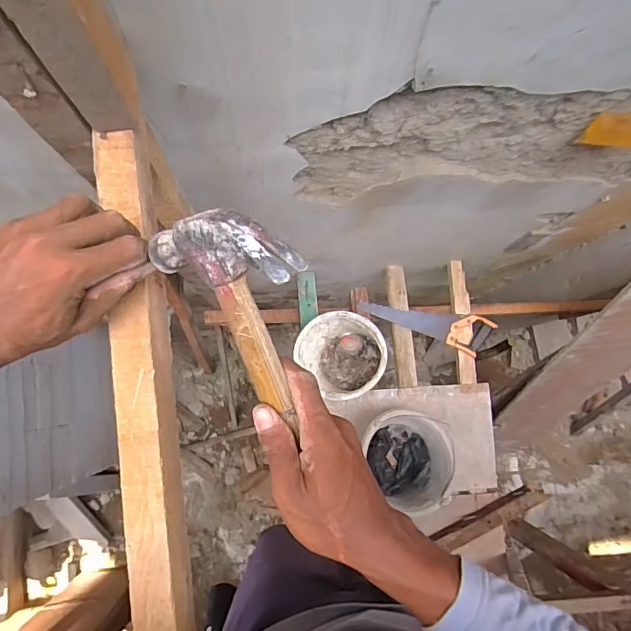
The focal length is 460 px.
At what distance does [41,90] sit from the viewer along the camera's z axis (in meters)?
0.347

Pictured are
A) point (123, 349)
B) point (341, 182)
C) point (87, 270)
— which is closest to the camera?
point (87, 270)

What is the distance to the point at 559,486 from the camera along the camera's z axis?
250.6cm

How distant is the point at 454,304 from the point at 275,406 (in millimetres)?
1210

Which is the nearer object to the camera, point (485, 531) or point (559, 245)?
point (485, 531)

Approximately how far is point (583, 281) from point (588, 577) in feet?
3.044

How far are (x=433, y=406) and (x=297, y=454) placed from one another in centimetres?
113.0

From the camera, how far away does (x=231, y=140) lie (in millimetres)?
644

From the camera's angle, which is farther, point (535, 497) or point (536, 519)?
point (536, 519)

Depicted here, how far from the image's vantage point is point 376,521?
0.315 meters

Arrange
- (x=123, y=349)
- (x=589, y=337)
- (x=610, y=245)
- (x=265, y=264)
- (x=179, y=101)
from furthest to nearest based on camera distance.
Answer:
1. (x=610, y=245)
2. (x=589, y=337)
3. (x=179, y=101)
4. (x=123, y=349)
5. (x=265, y=264)

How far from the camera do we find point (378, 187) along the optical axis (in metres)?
0.827

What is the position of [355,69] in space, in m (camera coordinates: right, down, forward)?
(0.045, -0.276, 0.520)

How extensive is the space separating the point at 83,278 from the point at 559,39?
1.753ft

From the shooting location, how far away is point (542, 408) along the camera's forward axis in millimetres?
1816

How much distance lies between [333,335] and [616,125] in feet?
2.766

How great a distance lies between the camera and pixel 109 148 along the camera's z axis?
0.413m

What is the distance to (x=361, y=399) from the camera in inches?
53.35

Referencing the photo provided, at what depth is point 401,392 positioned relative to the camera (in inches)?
54.42

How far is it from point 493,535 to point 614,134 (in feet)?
3.592

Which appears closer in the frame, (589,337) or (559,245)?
(589,337)

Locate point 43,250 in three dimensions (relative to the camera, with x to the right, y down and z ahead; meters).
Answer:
(-0.175, -0.042, 0.297)

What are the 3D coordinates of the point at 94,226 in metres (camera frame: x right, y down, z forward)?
(-0.151, -0.061, 0.316)
